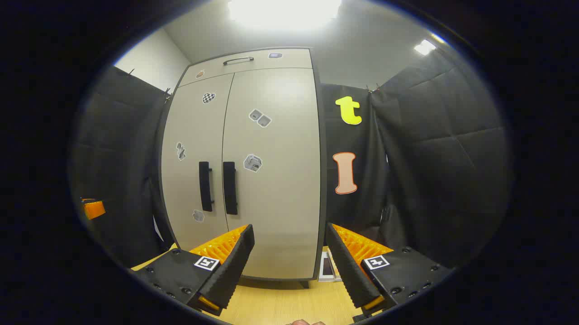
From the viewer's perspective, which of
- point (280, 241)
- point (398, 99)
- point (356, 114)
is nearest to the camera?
point (280, 241)

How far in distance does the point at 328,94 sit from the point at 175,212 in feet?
4.016

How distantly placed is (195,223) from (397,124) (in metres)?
1.164

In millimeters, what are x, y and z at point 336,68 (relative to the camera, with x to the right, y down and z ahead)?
(438, -1054, 1029)

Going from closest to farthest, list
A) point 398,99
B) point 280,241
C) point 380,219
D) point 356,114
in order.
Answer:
point 280,241, point 398,99, point 380,219, point 356,114

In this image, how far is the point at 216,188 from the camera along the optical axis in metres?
0.348

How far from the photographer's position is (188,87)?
1.192 feet

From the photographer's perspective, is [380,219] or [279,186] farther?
[380,219]

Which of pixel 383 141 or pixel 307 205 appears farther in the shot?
pixel 383 141

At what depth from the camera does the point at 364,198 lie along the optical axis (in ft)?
2.976

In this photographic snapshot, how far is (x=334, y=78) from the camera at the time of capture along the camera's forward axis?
101.8cm

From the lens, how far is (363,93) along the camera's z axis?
0.996m

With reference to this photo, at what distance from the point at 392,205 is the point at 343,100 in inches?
37.26

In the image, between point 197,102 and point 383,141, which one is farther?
point 383,141

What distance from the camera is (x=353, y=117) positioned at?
3.157ft

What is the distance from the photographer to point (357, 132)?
950 mm

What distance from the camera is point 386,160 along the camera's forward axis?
0.855 m

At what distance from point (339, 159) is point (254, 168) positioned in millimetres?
707

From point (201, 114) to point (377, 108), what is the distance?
1.148 meters

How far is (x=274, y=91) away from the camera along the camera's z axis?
35.5cm

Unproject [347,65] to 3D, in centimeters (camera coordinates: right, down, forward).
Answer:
(56.6, -114.2, 103.5)

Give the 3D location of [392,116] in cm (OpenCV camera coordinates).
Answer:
(69.0, -38.1, 74.5)

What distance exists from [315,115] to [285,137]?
0.104 metres
